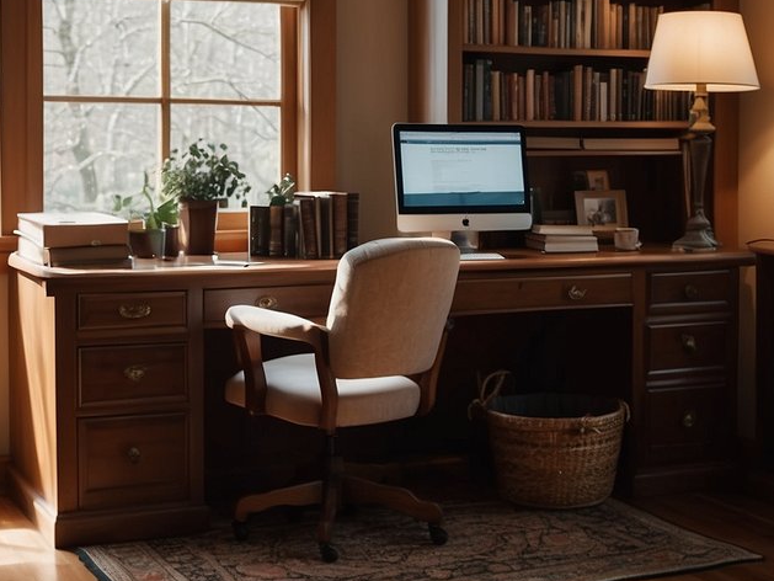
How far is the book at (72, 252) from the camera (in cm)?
383.2
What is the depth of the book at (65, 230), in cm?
383.8
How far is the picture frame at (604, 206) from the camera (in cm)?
485.2
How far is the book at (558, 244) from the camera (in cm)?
438.7
